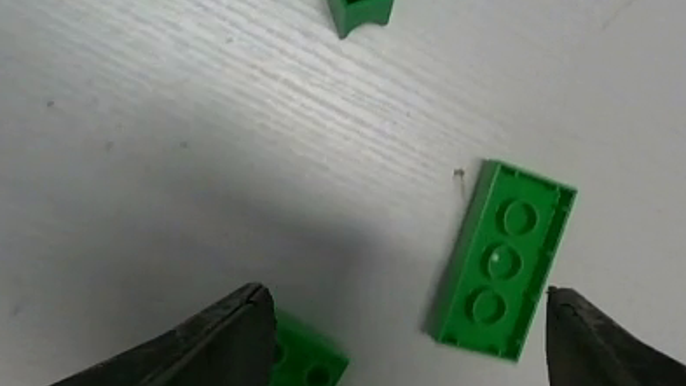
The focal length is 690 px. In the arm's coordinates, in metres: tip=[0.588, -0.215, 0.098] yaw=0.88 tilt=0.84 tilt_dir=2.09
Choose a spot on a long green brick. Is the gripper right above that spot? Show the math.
Long green brick: pixel (501, 261)
Where the gripper would land: (329, 249)
Offset right in the image ~ 0.058 m
Offset up in the image ~ -0.005 m
Image right, in the arm's axes = (cos(yaw), sin(yaw)) = (cos(0.88), sin(0.88)) = (0.637, 0.771)
Image up, in the arm's axes = (-sin(yaw), cos(yaw)) = (-0.771, 0.637)
Move = offset right * image right + offset up * image up = 0.058 * (0.637, 0.771) + (-0.005) * (-0.771, 0.637) = (0.041, 0.042) m
New position = tip + move = (0.588, -0.215) + (0.041, 0.042) = (0.629, -0.173) m
Length of the move = sqrt(0.041**2 + 0.042**2) = 0.059 m
Lined up (within 0.02 m)? 0.059 >= 0.02, so no
